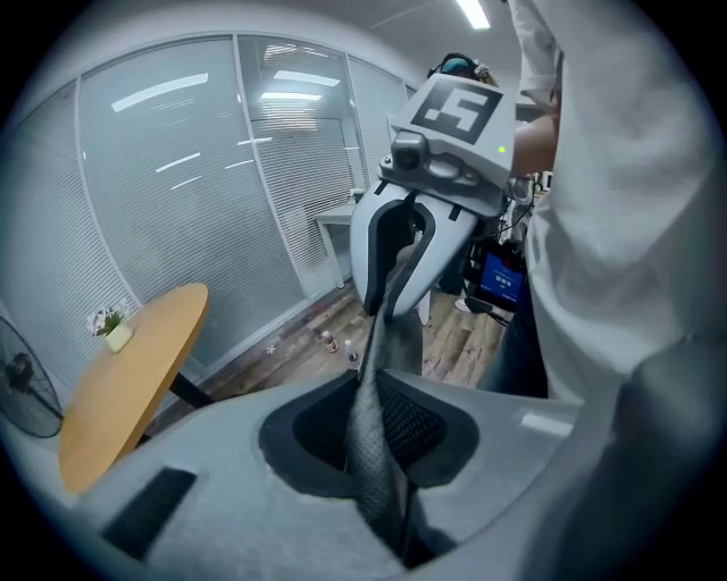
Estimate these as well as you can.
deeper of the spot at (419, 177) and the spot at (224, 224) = the spot at (224, 224)
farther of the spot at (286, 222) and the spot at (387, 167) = the spot at (286, 222)
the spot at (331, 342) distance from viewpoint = 107.2 centimeters
